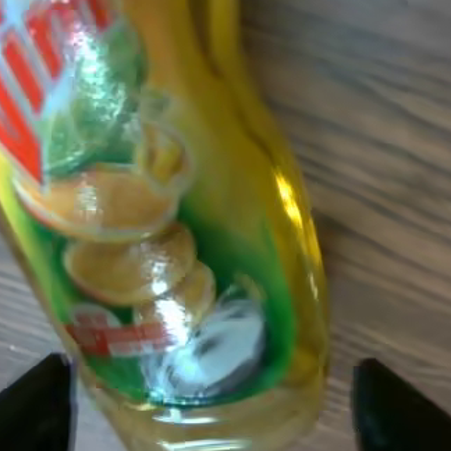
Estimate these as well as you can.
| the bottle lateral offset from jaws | Left: 16 millimetres. |
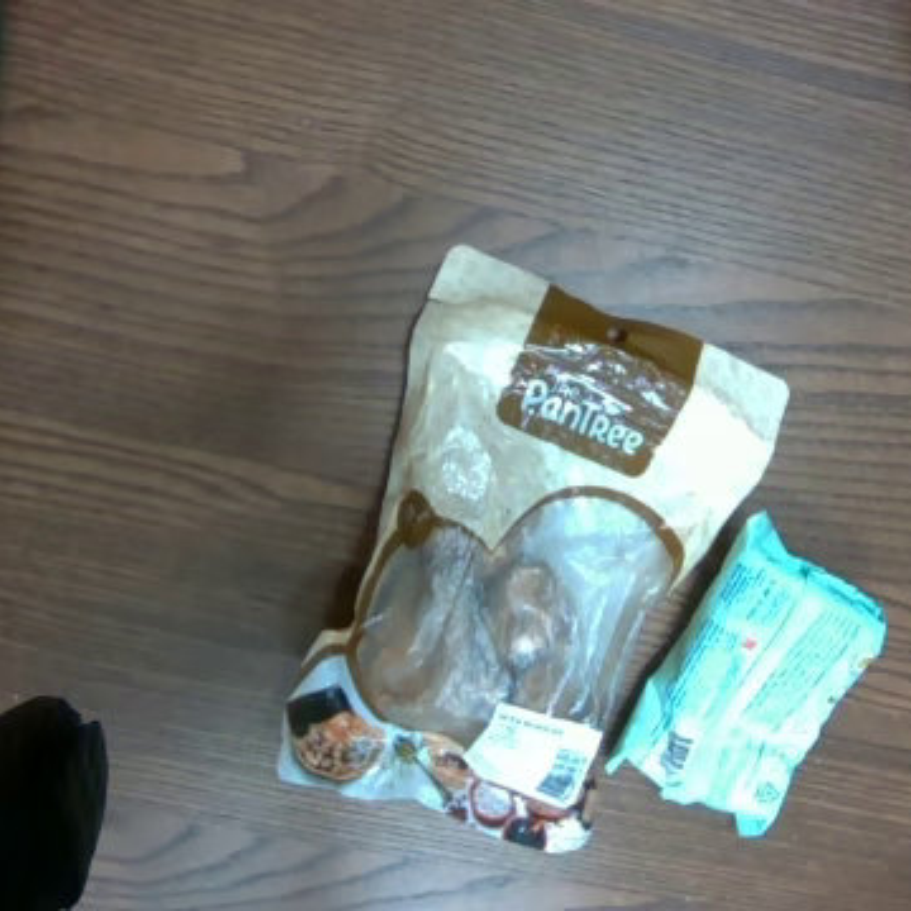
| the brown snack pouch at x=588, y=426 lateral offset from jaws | Right: 41 millimetres. |
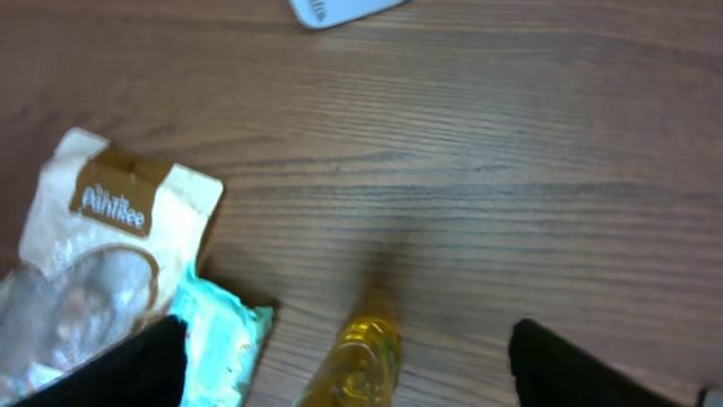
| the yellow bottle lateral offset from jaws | Right: 9 millimetres. |
